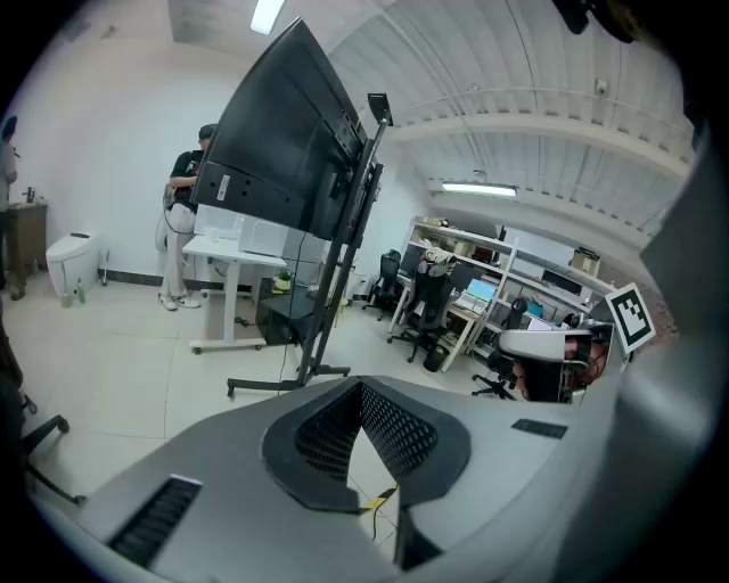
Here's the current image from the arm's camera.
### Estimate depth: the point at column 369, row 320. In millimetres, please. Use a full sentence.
The estimated depth of the point at column 369, row 320 from the camera is 2651 millimetres.

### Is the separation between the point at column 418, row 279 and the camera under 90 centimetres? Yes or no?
no

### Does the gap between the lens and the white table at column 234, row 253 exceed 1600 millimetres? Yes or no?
no

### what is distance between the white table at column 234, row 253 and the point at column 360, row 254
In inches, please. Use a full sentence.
The 3D distance between the white table at column 234, row 253 and the point at column 360, row 254 comes to 82 inches.

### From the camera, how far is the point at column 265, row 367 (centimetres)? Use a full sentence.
In this image, the depth of the point at column 265, row 367 is roughly 112 centimetres.

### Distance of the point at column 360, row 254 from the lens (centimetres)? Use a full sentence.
From where the picture was taken, the point at column 360, row 254 is about 280 centimetres away.

